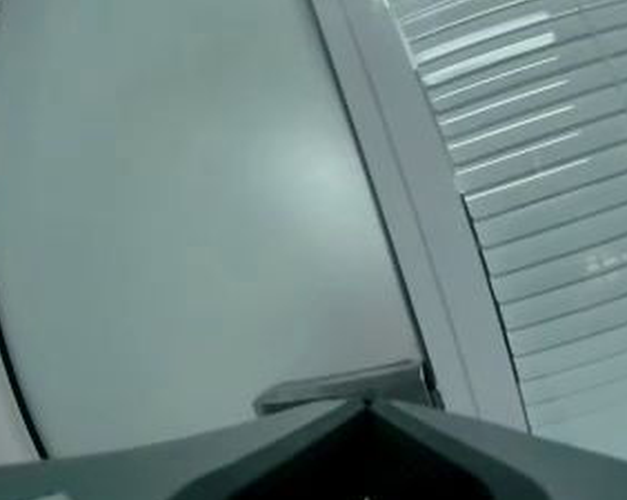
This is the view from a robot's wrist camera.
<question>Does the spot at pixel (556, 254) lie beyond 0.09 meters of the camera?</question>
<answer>Yes.</answer>
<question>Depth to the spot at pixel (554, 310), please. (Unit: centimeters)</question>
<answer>19.9 centimeters.</answer>
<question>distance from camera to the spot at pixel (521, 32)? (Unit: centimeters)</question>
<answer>18.9 centimeters.</answer>
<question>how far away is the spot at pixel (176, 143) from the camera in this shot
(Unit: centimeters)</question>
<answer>34.5 centimeters.</answer>
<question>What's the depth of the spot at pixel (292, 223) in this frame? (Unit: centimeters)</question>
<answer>29.4 centimeters.</answer>
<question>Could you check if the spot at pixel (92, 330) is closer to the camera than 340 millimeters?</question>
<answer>No.</answer>
